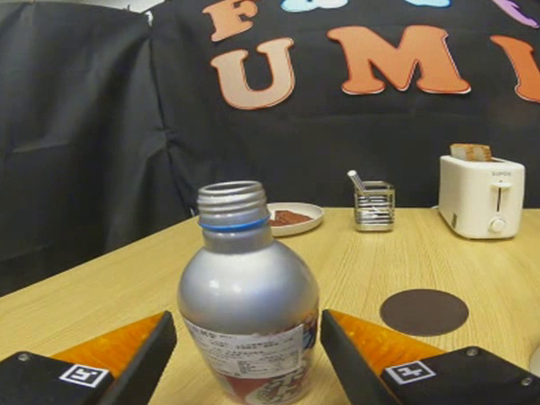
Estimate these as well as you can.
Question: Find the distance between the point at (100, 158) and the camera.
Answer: 37.4 inches

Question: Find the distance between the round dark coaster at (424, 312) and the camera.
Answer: 10.7 inches

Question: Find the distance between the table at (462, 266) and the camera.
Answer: 13.9 inches

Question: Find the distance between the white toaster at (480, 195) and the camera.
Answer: 15.5 inches

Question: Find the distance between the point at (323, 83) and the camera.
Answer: 31.9 inches

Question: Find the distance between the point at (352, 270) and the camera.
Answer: 16.3 inches

